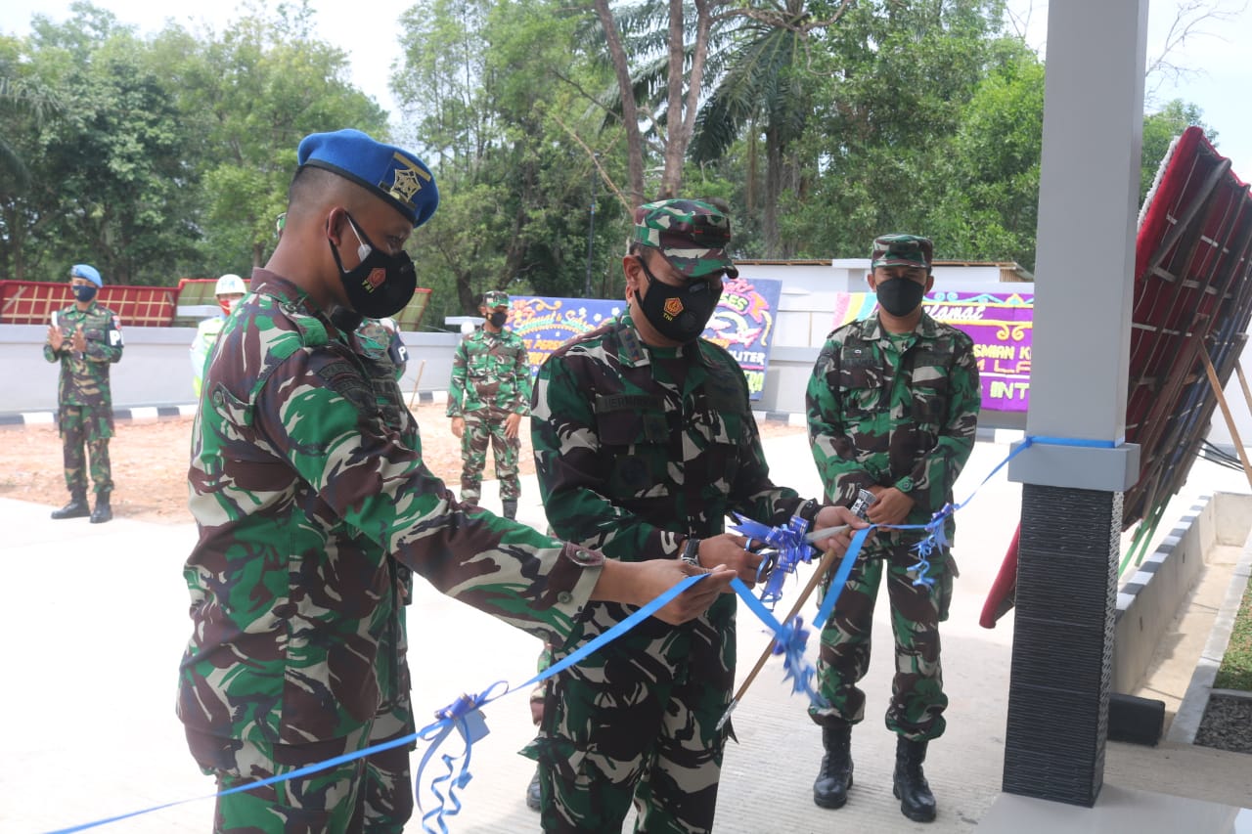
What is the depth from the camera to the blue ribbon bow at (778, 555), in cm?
240.2
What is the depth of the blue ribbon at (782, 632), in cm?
211.5
